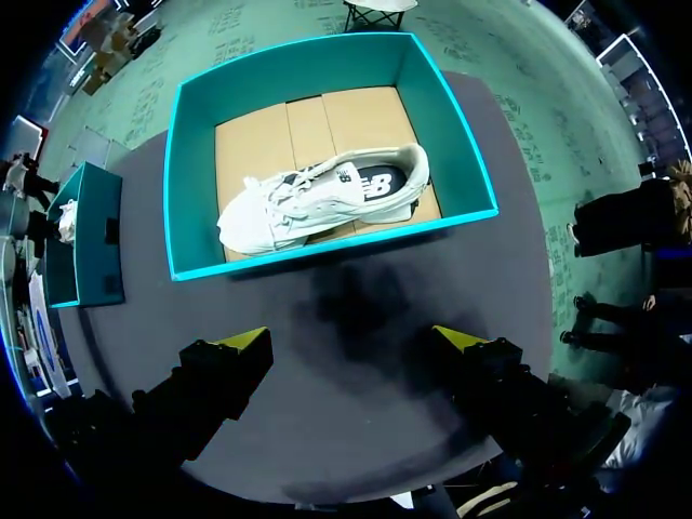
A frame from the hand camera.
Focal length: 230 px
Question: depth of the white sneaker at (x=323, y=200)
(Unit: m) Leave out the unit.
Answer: 0.230

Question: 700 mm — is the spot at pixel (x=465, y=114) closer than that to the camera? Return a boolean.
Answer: True

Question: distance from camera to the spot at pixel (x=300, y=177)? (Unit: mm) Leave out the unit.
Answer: 256

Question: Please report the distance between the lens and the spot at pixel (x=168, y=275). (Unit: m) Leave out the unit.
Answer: 0.327

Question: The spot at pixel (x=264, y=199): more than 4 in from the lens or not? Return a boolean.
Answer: True

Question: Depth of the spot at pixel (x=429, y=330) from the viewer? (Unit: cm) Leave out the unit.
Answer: 33.9

